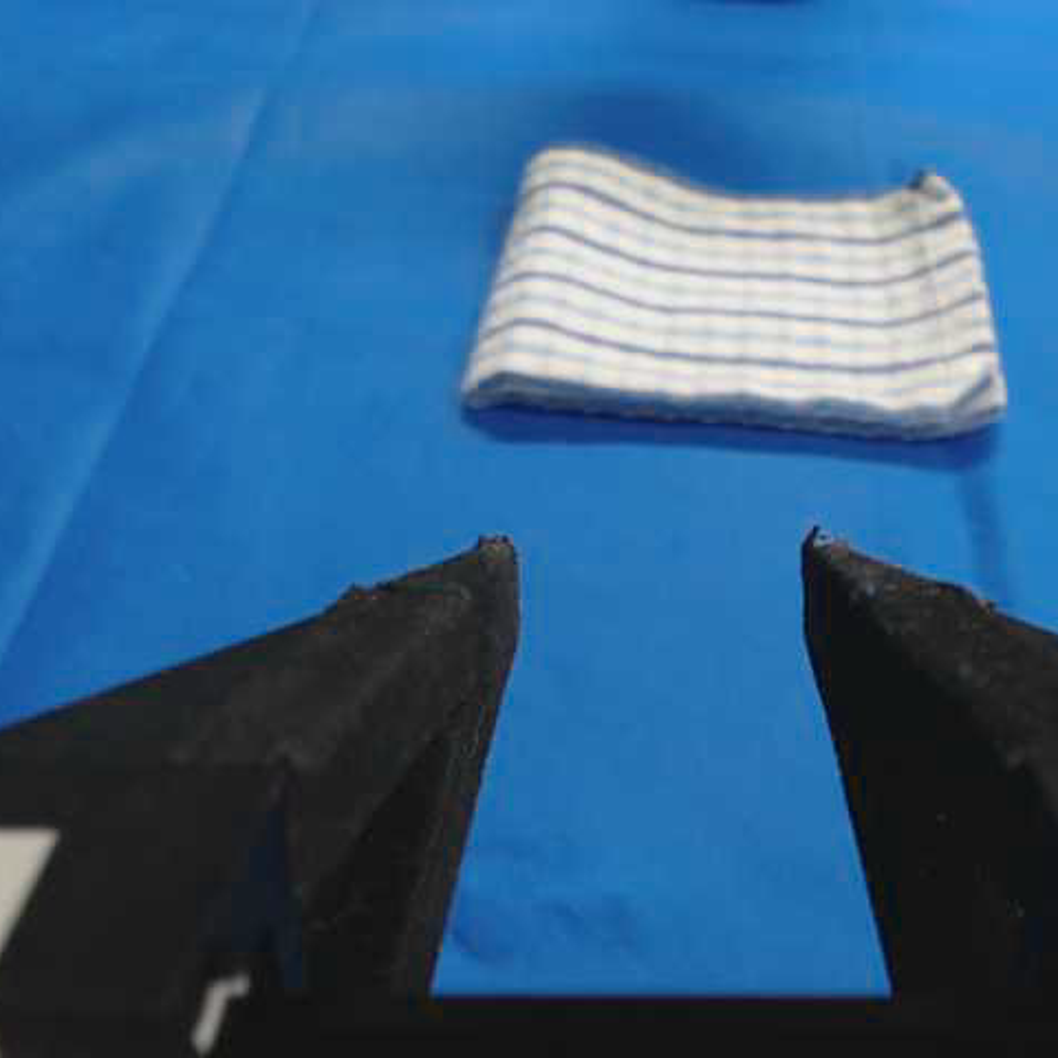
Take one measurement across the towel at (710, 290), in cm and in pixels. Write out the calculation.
Actual size ≈ 17.3 cm
Opposite edges: (497, 275), (990, 310)
Size in the image = √((990 - 497)² + (310 - 275)²) = 494 px
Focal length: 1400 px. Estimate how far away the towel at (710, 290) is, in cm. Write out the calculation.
Distance from the camera = focal length · actual size / size in the image = 1400 · 17.3 / 494 = 49.0 cm
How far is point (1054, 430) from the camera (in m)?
0.47
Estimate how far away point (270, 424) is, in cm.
46.4
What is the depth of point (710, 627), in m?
0.41
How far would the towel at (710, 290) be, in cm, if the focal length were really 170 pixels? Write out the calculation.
Distance from the camera = focal length · actual size / size in the image = 170 · 17.3 / 494 = 6.0 cm
